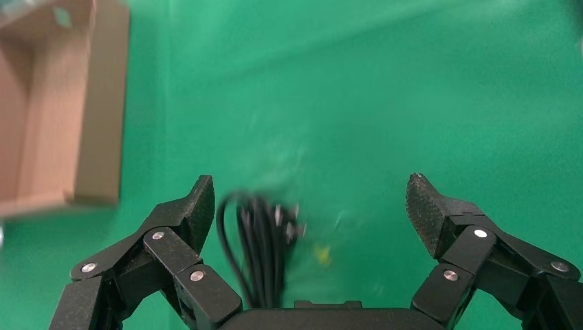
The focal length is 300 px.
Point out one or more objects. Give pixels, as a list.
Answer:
- cable (251, 243)

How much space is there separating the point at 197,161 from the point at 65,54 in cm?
27.0

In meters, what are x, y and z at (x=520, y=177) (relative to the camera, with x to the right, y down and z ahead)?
(0.143, 0.005, 0.185)

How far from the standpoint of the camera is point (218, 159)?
0.272 m

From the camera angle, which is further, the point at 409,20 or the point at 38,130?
the point at 38,130

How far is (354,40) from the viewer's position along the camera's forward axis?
0.786ft

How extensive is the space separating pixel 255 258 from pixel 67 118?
310mm

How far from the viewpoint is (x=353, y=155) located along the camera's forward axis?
0.743ft

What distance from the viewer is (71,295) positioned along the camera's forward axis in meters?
0.080

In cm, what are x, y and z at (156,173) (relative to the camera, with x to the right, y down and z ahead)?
(-13.5, 0.5, 29.8)

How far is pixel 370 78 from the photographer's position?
0.230 m

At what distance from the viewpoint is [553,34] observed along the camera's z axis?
0.190m

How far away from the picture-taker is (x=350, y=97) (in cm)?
23.4

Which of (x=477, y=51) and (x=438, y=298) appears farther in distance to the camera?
(x=477, y=51)

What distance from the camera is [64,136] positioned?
36.3 centimetres

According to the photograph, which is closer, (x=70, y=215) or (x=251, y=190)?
(x=251, y=190)

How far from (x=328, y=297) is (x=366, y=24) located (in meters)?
0.213

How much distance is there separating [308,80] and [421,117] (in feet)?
0.309
